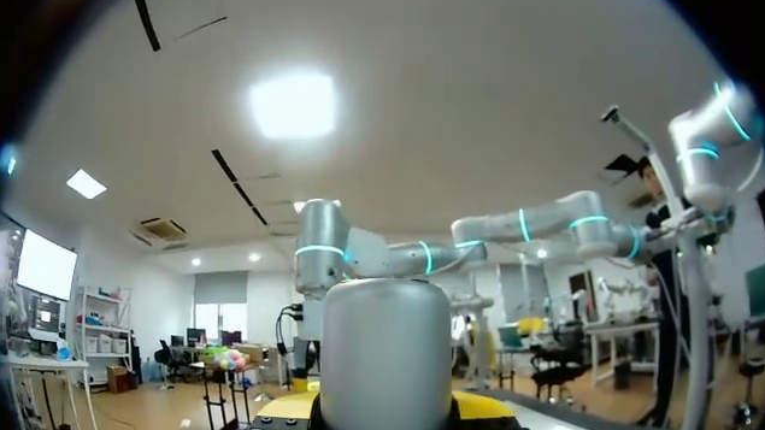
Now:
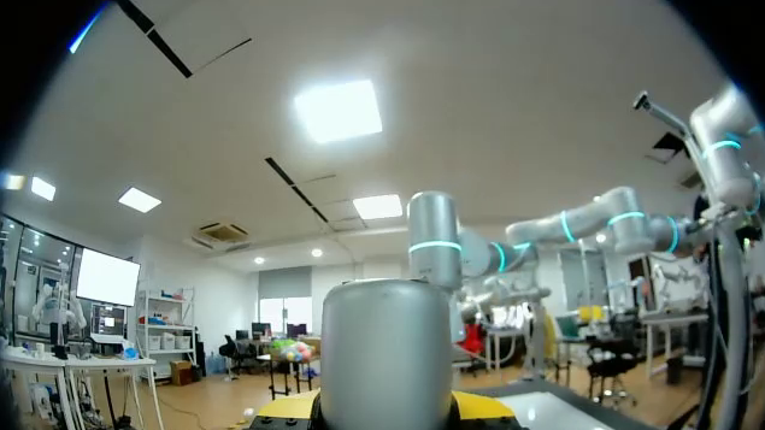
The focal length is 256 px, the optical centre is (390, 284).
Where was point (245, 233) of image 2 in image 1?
[183, 231]
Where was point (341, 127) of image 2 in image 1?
[293, 123]
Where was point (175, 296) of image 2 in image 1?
[112, 295]
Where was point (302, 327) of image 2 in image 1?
[237, 334]
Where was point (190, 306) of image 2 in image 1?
[127, 307]
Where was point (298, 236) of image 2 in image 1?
[236, 238]
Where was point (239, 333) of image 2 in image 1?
[174, 338]
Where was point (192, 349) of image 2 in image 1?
[127, 354]
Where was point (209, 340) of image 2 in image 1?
[144, 344]
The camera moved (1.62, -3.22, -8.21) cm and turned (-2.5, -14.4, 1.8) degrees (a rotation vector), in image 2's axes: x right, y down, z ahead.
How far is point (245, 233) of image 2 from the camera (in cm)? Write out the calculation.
Same point in image 1: (183, 231)
Lens distortion: too large to triangulate
Depth by eye: about 373.6 cm
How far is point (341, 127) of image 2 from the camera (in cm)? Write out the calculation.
Same point in image 1: (293, 123)
Lens distortion: too large to triangulate
Depth by eye: about 177.9 cm
